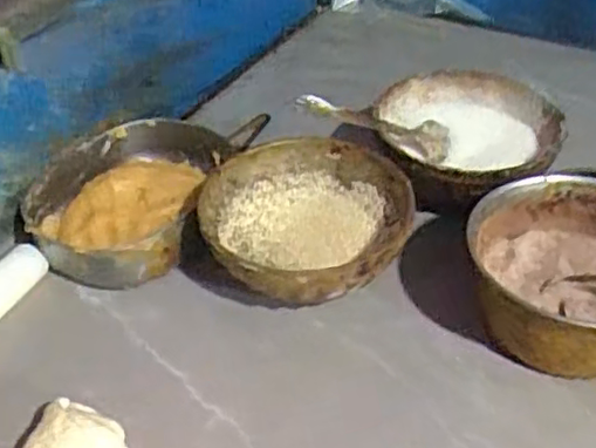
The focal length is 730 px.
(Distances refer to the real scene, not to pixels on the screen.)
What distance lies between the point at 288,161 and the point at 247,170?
0.113ft

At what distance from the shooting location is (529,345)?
1.505 ft

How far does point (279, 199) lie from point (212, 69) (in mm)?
230

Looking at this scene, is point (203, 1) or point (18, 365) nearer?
point (18, 365)

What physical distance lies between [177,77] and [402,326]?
0.351 metres

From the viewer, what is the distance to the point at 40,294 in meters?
0.553

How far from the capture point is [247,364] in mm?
503

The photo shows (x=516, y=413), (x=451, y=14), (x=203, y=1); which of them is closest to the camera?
(x=516, y=413)

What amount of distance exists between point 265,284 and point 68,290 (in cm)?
16.9

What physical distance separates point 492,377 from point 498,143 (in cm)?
20.9

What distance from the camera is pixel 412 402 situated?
46.7cm

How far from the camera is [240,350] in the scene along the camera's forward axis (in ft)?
1.680

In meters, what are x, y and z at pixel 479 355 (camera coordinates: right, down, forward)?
(0.124, 0.090, 0.494)

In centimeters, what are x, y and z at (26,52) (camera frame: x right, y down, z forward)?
(-20.4, -12.9, 54.8)

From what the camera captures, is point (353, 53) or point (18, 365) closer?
point (18, 365)

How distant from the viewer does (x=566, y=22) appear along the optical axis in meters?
0.821

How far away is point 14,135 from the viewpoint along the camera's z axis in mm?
564

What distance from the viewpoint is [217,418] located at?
47.4 cm

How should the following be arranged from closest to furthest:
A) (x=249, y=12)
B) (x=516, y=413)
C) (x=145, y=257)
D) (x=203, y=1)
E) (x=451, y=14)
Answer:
(x=516, y=413)
(x=145, y=257)
(x=203, y=1)
(x=249, y=12)
(x=451, y=14)

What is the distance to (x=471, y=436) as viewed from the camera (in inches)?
17.59

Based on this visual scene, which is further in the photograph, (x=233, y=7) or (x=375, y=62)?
(x=375, y=62)

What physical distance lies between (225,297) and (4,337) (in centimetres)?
15.8

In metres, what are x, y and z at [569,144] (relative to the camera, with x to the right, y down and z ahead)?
(0.265, -0.077, 0.705)
